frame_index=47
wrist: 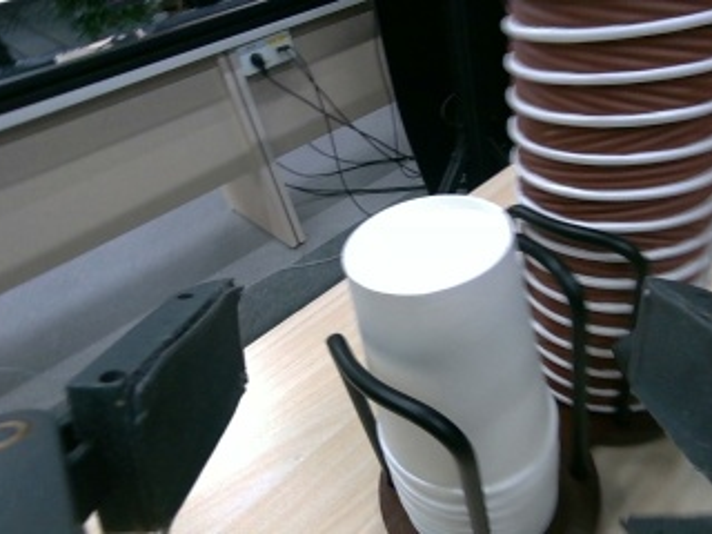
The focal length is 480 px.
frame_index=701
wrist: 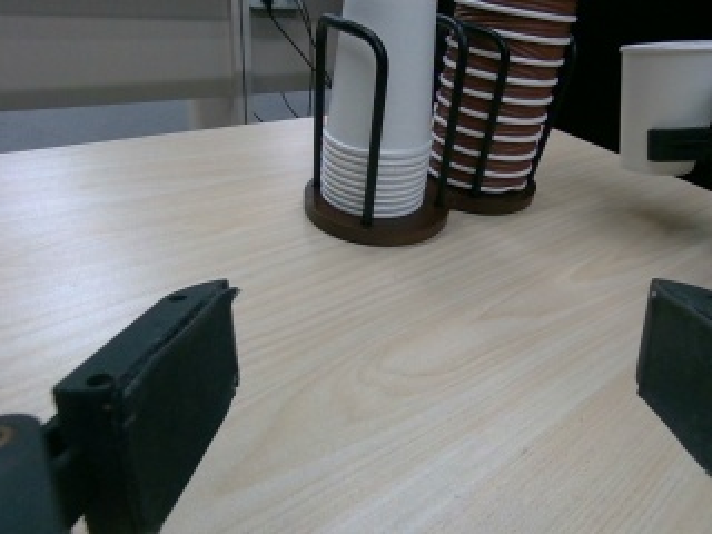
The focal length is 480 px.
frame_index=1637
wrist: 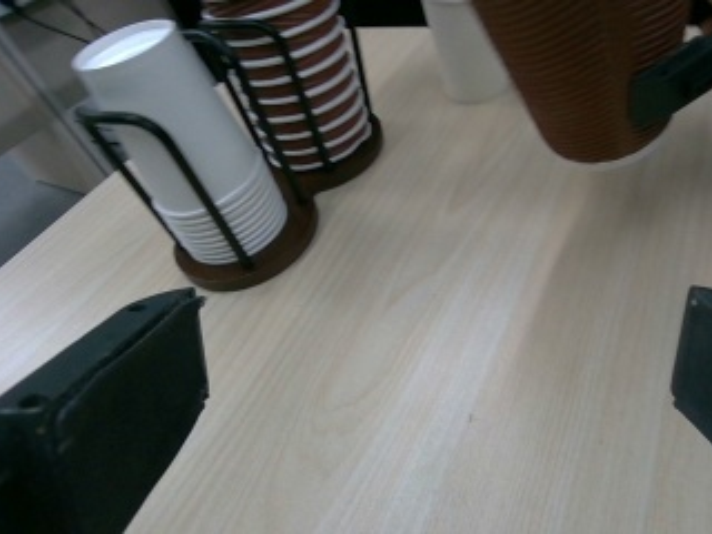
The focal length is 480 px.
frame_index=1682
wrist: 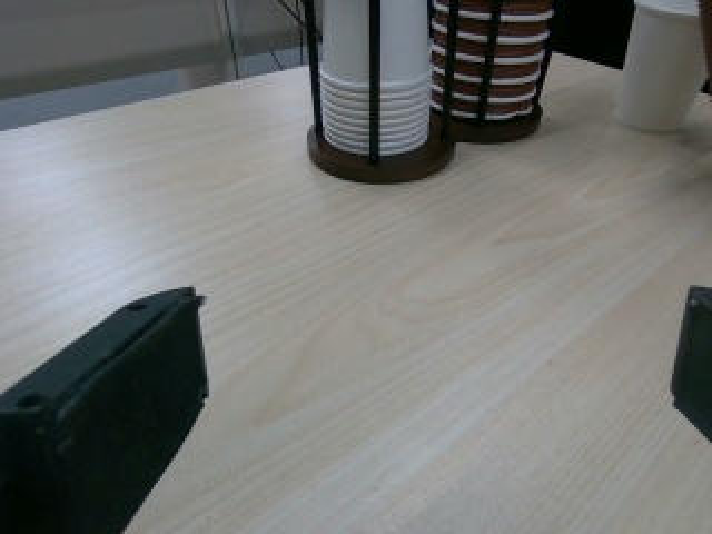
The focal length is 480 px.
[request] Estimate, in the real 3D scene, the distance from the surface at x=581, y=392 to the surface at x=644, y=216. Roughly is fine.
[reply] 15 centimeters.
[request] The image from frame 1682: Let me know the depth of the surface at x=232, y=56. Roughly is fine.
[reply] 160 centimeters.
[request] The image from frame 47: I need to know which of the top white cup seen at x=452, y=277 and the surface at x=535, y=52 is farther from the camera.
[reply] The surface at x=535, y=52.
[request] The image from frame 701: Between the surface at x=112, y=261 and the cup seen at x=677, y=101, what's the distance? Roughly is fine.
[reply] 39 centimeters.
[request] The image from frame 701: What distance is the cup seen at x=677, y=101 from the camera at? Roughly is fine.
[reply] 33 centimeters.
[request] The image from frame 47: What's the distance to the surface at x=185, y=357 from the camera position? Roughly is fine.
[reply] 8 centimeters.
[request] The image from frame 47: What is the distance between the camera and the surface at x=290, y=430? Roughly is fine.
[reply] 30 centimeters.
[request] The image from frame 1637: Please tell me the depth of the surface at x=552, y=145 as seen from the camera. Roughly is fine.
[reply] 22 centimeters.
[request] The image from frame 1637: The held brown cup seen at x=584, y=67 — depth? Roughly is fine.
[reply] 18 centimeters.
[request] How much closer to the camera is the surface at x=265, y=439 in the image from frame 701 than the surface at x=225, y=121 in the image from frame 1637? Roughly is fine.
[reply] 10 centimeters.
